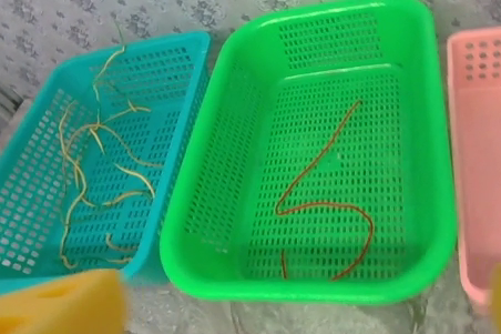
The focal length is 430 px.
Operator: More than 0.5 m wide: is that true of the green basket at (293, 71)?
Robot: No.
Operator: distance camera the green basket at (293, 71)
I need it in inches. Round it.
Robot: Maybe 25 in.
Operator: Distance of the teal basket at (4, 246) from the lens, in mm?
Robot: The teal basket at (4, 246) sits about 512 mm away.
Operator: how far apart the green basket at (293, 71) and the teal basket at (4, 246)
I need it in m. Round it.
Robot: Close to 0.42 m.
